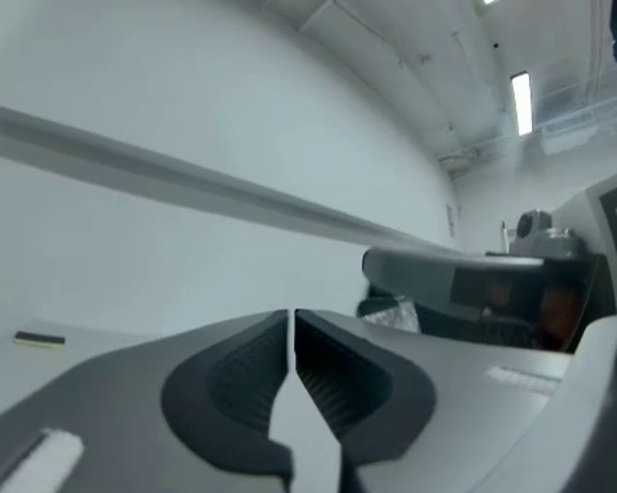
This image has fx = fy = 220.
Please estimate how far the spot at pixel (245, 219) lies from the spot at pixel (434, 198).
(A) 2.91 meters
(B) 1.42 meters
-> (A) 2.91 meters
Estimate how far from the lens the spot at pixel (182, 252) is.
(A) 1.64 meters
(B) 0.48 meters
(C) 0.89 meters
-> (C) 0.89 meters
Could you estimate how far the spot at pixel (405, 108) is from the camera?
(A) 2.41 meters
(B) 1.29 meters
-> (A) 2.41 meters
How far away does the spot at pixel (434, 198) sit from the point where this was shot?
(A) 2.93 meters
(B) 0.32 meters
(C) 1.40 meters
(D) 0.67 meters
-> (A) 2.93 meters
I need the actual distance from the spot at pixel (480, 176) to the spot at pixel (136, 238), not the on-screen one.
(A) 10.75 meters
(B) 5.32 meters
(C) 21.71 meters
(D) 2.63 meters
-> (B) 5.32 meters
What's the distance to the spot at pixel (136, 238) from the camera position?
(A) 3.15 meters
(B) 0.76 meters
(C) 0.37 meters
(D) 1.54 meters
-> (B) 0.76 meters
